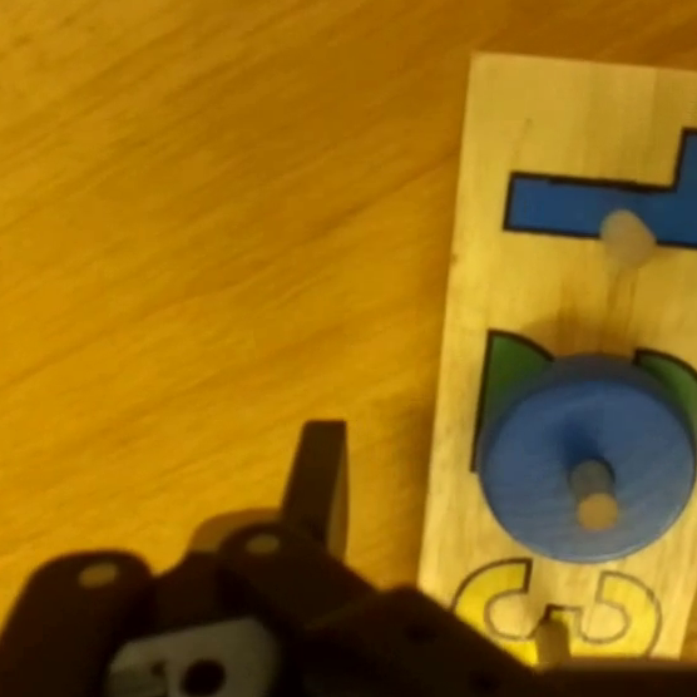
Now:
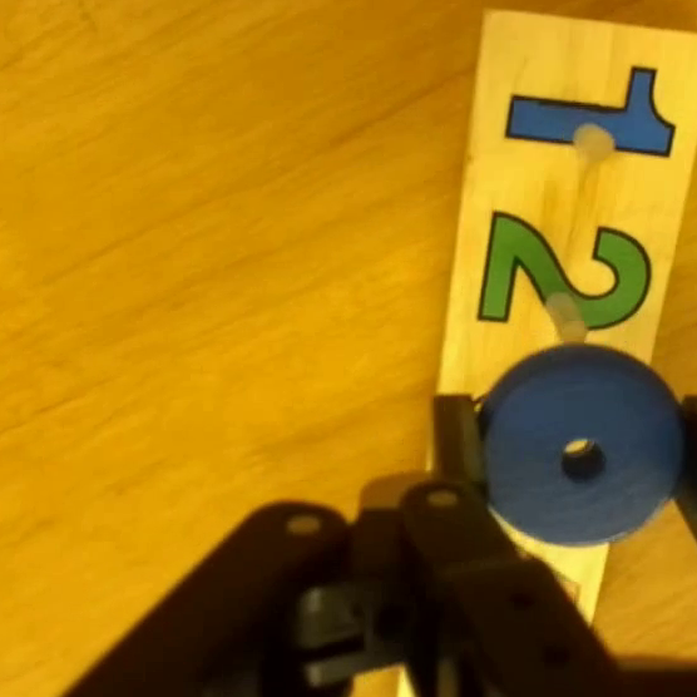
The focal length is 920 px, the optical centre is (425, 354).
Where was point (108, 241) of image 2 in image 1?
[32, 360]
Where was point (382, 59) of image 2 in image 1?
[385, 115]
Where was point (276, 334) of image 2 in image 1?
[256, 474]
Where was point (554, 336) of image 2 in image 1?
hidden
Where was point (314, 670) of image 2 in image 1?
on the gripper
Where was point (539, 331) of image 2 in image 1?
hidden
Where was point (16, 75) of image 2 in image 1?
out of view
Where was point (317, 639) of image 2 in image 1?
on the gripper
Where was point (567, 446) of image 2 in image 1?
moved
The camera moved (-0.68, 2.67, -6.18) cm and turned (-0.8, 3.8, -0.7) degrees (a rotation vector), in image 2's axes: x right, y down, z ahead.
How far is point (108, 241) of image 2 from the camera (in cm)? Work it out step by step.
Match in image 1: (32, 360)
Lens distortion: small
With the camera's turn undone = (32, 360) rotated by (0.8, -3.8, 0.7) degrees = (-42, 342)
Parallax in x = -42 - 108 = -150 px
Pixels from centre = -42 - 425 = -467 px
Depth = (focal length * move right - pixels from centre * move ahead) / parallax = (920 * (-0.68) - (-467) * (-6.18)) / (-150) = (-625.6 - 2886.06) / (-150) = -3511.66 / (-150) = 23.4 cm
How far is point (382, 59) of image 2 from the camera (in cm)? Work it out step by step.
Match in image 1: (385, 115)
Lens distortion: small
With the camera's turn undone = (385, 115) rotated by (0.8, -3.8, 0.7) degrees = (326, 99)
Parallax in x = 326 - 382 = -56 px
Pixels from centre = 326 - 425 = -99 px
Depth = (focal length * move right - pixels from centre * move ahead) / parallax = (920 * (-0.68) - (-99) * (-6.18)) / (-56) = (-625.6 - 611.82) / (-56) = -1237.42 / (-56) = 22.1 cm
